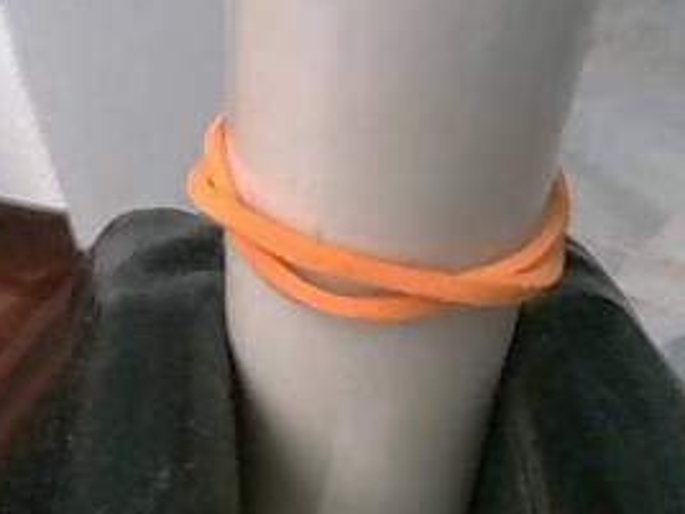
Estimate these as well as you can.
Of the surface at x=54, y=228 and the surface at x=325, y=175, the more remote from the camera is the surface at x=54, y=228.
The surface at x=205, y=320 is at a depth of 3.1 inches.
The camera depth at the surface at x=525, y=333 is 3.3 inches.
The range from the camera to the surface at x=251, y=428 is 3.0 inches.
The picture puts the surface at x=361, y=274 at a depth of 2.5 inches.
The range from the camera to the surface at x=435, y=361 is 2.8 inches.
